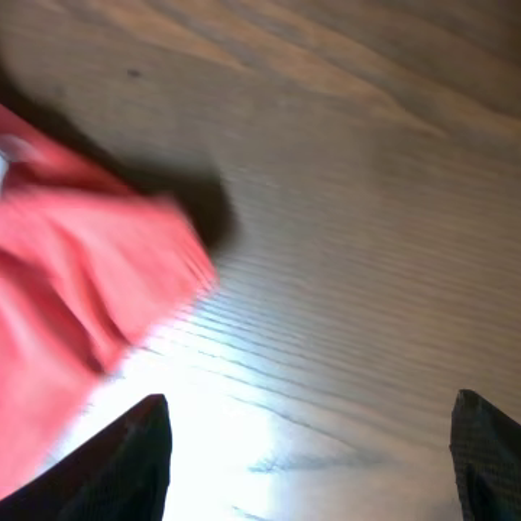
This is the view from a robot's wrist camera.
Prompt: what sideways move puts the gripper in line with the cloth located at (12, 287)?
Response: Left by 0.152 metres.

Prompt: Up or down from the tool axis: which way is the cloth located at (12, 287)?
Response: Down.

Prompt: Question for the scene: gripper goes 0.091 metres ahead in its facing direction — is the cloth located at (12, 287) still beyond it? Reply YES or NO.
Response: YES.

